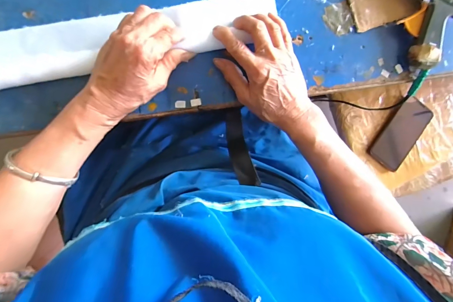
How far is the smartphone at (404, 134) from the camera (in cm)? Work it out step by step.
Edge pixels: (422, 103), (379, 163)
True size across the line of sight ≈ 17.0 cm
Size in pixels = √((422 − 379)² + (163 − 103)²) = 74 px
Focal length ≈ 260 px
Depth = focal length × true size / size in pixels = 260 × 17.0 / 74 = 59.7 cm
